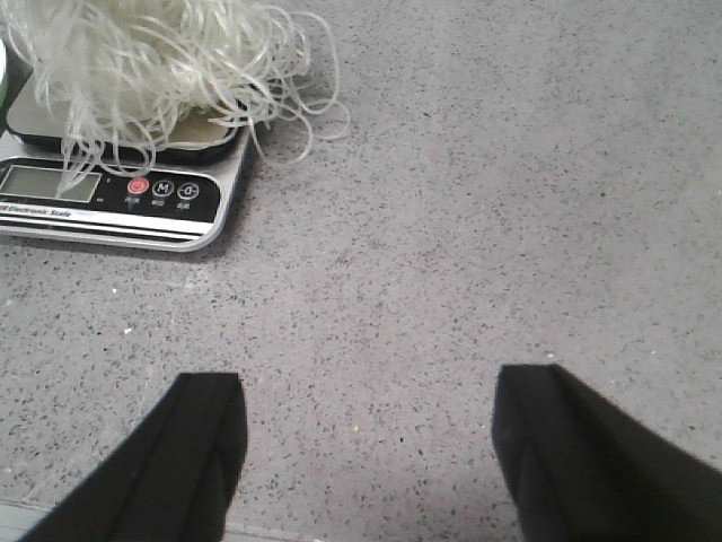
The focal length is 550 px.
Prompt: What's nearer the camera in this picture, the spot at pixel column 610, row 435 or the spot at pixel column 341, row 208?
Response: spot at pixel column 610, row 435

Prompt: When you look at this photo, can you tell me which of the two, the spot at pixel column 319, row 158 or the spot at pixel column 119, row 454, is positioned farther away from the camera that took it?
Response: spot at pixel column 319, row 158

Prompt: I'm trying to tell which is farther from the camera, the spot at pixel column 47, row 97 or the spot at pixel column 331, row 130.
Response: spot at pixel column 331, row 130

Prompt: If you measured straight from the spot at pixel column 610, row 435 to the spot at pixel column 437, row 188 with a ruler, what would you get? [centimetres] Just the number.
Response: 28.0

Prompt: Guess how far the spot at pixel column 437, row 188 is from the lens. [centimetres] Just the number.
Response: 35.1

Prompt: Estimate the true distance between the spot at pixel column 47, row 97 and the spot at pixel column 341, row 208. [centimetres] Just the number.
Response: 17.9

